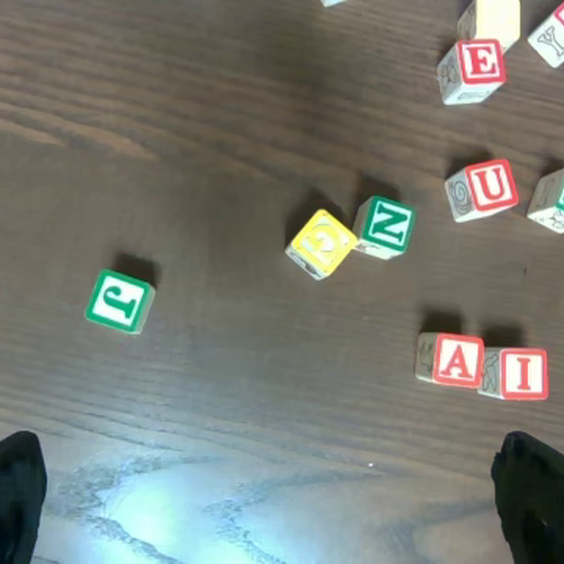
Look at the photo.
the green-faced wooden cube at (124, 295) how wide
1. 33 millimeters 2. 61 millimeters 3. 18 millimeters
1. 33 millimeters
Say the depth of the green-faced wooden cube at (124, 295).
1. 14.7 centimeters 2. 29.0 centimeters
2. 29.0 centimeters
